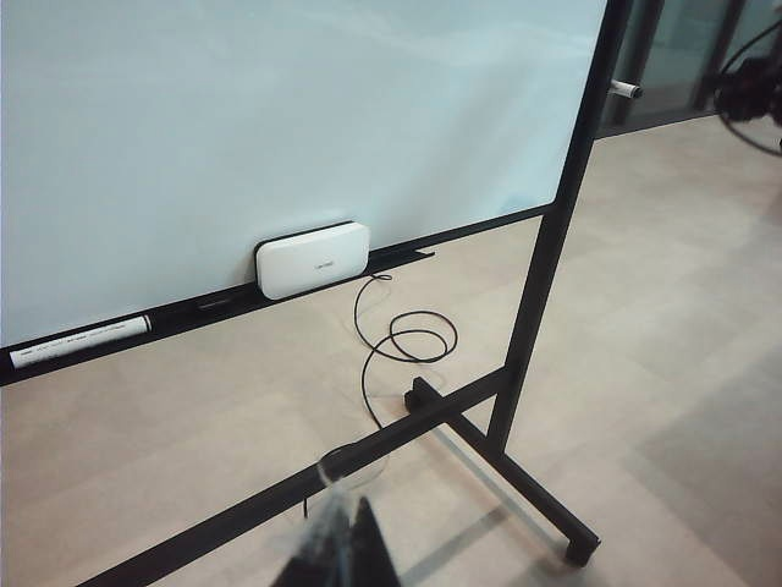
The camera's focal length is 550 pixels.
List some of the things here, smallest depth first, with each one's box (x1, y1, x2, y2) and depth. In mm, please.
- whiteboard with black frame: [1, 0, 606, 346]; 453 mm
- white marker: [10, 316, 152, 368]; 508 mm
- white rectangular device: [255, 221, 370, 300]; 570 mm
- black cable: [353, 274, 458, 429]; 1576 mm

